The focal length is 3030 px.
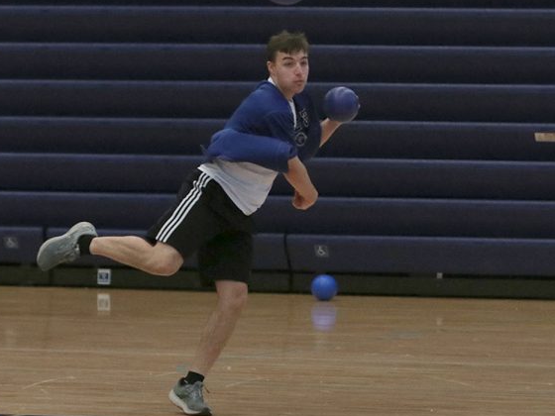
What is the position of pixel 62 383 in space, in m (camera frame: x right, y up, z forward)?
(-0.93, -0.77, 13.20)

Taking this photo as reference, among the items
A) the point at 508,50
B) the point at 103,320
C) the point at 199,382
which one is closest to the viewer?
the point at 199,382

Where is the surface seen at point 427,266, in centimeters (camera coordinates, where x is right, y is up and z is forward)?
(107, -42, 2154)

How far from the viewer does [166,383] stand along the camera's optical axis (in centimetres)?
1333

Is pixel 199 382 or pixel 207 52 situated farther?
pixel 207 52

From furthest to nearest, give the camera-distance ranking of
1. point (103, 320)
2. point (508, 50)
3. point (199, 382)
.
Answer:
point (508, 50)
point (103, 320)
point (199, 382)

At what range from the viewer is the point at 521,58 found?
21.6 metres

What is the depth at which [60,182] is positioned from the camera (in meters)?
22.8

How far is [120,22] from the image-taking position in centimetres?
2286

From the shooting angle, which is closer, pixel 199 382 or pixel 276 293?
pixel 199 382

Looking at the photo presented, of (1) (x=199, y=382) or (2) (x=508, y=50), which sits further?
(2) (x=508, y=50)

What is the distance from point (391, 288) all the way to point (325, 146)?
1.21 m

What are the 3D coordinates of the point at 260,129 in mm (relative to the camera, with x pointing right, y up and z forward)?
(-66, 299, 11503)

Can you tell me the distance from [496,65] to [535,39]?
0.34 meters

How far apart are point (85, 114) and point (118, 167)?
0.62 m

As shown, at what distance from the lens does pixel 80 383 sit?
13.2 m

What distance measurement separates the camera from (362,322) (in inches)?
724

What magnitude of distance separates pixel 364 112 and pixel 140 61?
1836 millimetres

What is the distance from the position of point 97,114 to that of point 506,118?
10.5ft

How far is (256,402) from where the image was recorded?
1232 cm

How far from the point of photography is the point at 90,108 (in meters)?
22.8

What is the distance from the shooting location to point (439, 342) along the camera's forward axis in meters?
16.4

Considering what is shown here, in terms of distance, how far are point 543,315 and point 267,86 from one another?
25.8 feet
